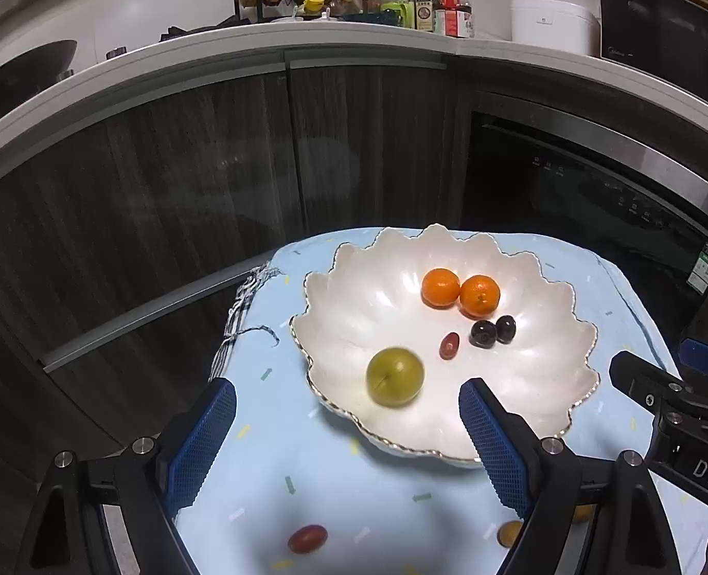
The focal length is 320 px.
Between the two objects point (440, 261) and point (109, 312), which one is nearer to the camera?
point (440, 261)

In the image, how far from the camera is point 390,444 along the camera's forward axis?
171 mm

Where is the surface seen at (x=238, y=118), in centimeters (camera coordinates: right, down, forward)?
(-16.8, -25.1, 39.6)

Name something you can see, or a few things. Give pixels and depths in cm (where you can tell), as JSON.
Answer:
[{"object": "white scalloped bowl", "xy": [351, 301], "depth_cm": 33.6}, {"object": "green plum", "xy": [395, 377], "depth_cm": 23.7}, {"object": "blue cloth", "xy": [269, 409], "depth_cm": 26.4}, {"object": "white pot", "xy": [552, 23]}, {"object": "red grape tomato", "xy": [449, 346], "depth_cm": 29.5}]

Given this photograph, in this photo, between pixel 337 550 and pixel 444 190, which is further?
pixel 444 190

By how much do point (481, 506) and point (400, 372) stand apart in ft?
0.432

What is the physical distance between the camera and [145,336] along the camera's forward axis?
18.79 inches

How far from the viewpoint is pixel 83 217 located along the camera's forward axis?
321 mm

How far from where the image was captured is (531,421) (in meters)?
0.217

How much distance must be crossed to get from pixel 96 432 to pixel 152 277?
16.86 inches

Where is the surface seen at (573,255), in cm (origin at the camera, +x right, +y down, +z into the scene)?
(36.4, -5.5, 43.0)

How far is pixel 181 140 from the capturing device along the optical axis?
14.31 inches

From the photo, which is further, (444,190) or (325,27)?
(444,190)

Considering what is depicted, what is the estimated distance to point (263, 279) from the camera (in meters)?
0.400

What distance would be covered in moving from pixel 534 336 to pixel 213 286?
49.7cm

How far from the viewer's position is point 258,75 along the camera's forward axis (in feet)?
1.225

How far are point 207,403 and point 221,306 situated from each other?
1.643 ft

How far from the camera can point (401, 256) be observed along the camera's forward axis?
373 millimetres
